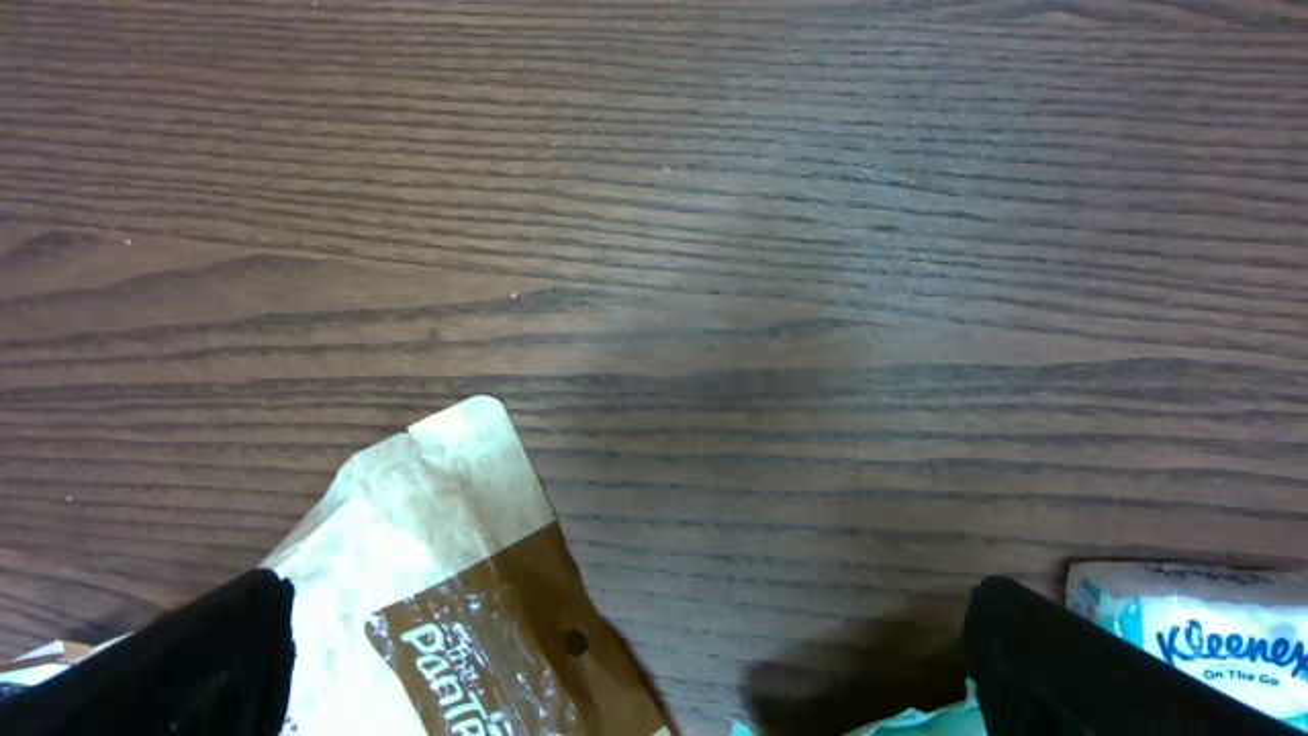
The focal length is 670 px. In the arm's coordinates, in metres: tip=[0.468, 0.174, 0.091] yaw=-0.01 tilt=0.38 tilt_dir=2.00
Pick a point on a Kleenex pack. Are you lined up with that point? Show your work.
Kleenex pack: pixel (1210, 616)
Going straight down, the gripper lands at: (705, 460)
Gap right in the image ≈ 0.113 m
Gap up in the image ≈ -0.024 m
Image right, in the arm's axes = (cos(yaw), sin(yaw)) = (cos(-0.01), sin(-0.01)) = (1.000, -0.010)
Image up, in the arm's axes = (-sin(yaw), cos(yaw)) = (0.010, 1.000)
Move = gap right · image right + gap up · image up = 0.113 · (1.000, -0.010) + (-0.024) · (0.010, 1.000) = (0.113, -0.025) m
Target = tip + move = (0.468, 0.174) + (0.113, -0.025) = (0.581, 0.149) m
Length of the move = √(0.113² + (-0.025)²) = 0.116 m
Lined up (within 0.02 m)? 0.116 ≥ 0.02, so no
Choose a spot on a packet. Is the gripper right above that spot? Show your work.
Packet: pixel (456, 642)
Going straight down, the gripper lands at: (705, 460)
Gap right in the image ≈ -0.066 m
Gap up in the image ≈ -0.051 m
Image right, in the arm's axes = (cos(yaw), sin(yaw)) = (cos(-0.01), sin(-0.01)) = (1.000, -0.010)
Image up, in the arm's axes = (-sin(yaw), cos(yaw)) = (0.010, 1.000)
Move = gap right · image right + gap up · image up = -0.066 · (1.000, -0.010) + (-0.051) · (0.010, 1.000) = (-0.067, -0.050) m
Target = tip + move = (0.468, 0.174) + (-0.067, -0.050) = (0.401, 0.124) m
Length of the move = √((-0.067)² + (-0.050)²) = 0.084 m
Lined up (within 0.02 m)? 0.084 ≥ 0.02, so no
